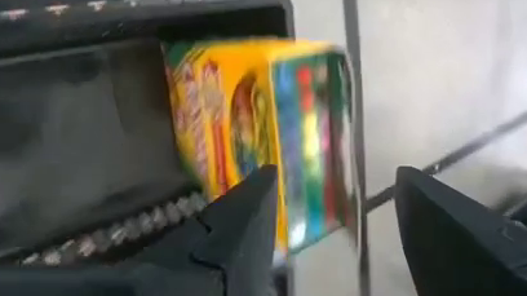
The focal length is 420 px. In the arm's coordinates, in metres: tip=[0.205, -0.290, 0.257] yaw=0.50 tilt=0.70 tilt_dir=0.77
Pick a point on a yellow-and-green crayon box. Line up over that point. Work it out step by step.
Yellow-and-green crayon box: pixel (264, 138)
Going straight down, the gripper lands at: (203, 126)
Gap right in the image ≈ 0.005 m
Gap up in the image ≈ 0.002 m
Image right, in the arm's axes = (cos(yaw), sin(yaw)) = (cos(0.50), sin(0.50)) = (0.878, 0.479)
Image up, in the arm's axes = (-sin(yaw), cos(yaw)) = (-0.479, 0.878)
Move = gap right * image right + gap up * image up = 0.005 * (0.878, 0.479) + 0.002 * (-0.479, 0.878) = (0.003, 0.004) m
New position = tip + move = (0.205, -0.290) + (0.003, 0.004) = (0.208, -0.286) m
Distance to move = sqrt(0.003^2 + 0.004^2) = 0.005 m
Lined up to begin with (within 0.02 m)? 0.005 < 0.02, so yes
